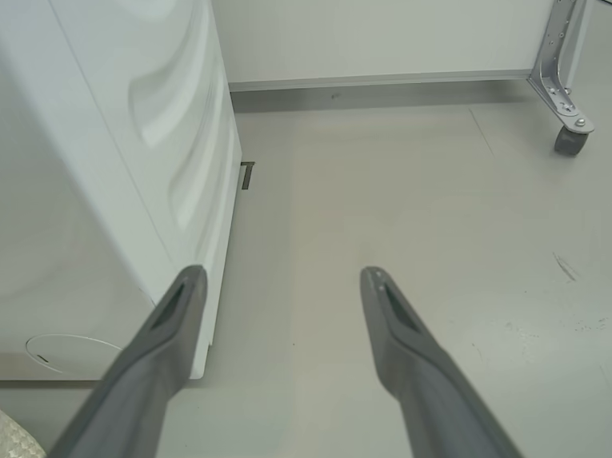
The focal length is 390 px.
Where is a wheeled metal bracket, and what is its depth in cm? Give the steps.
Location: (578, 127)
Opposite edges: (552, 7), (565, 152)
Apparent span = √((565 - 552)² + (152 - 7)²) = 146 px
True span ≈ 24.2 cm
Depth = focal length × true span / apparent span = 390 × 24.2 / 146 = 64.6 cm
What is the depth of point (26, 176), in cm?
21.2
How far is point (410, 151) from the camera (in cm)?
69.3
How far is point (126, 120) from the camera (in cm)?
26.9
